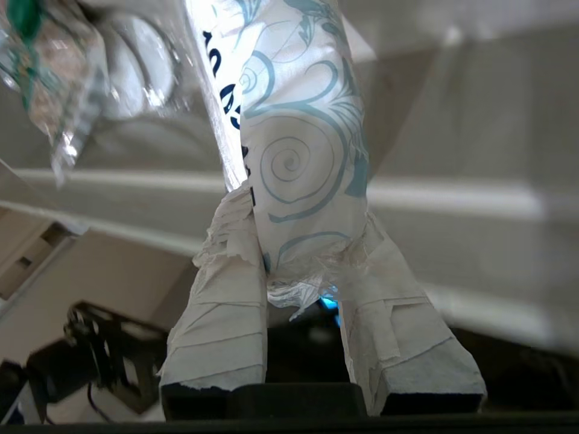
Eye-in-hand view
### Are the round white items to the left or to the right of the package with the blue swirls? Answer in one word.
Left

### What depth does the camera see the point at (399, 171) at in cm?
23.2

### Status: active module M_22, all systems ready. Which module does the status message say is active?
The active module is M_22.

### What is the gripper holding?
A white package with a blue swirl pattern

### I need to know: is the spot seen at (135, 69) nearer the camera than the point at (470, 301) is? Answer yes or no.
no

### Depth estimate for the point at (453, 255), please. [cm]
18.4

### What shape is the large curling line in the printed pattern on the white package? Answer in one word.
Spiral

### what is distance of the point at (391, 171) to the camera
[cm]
23.5

